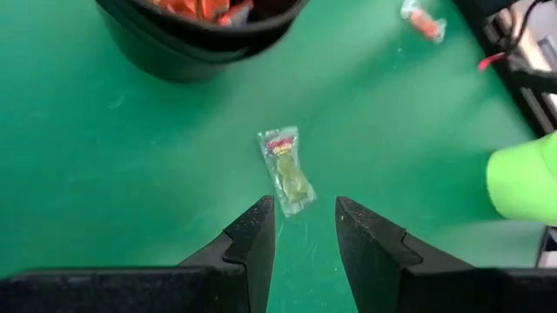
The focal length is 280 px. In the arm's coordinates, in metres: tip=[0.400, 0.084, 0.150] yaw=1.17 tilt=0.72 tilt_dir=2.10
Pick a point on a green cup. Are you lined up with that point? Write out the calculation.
Green cup: pixel (520, 164)
Where the gripper would land if it went straight down: (213, 214)
Error right in the picture ≈ 0.401 m
Error up in the picture ≈ 0.066 m
Picture right, in the arm's axes = (cos(yaw), sin(yaw)) = (cos(1.17), sin(1.17)) = (0.390, 0.921)
Picture up, in the arm's axes = (-sin(yaw), cos(yaw)) = (-0.921, 0.390)
Move = error right × picture right + error up × picture up = 0.401 × (0.390, 0.921) + 0.066 × (-0.921, 0.390) = (0.096, 0.395) m
Goal = tip + move = (0.400, 0.084) + (0.096, 0.395) = (0.496, 0.479) m
Length of the move = √(0.096² + 0.395²) = 0.406 m
Lined up (within 0.02 m)? 0.406 ≥ 0.02, so no
